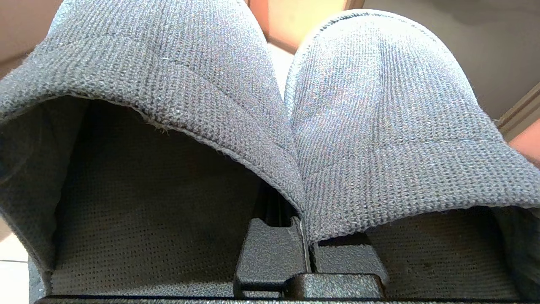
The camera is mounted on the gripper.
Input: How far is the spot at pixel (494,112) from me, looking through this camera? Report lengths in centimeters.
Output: 100.9 cm, roughly.
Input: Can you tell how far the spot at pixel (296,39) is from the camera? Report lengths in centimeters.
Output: I'd say 118.9 cm.
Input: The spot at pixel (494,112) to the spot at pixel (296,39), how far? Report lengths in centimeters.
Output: About 82.8 cm.
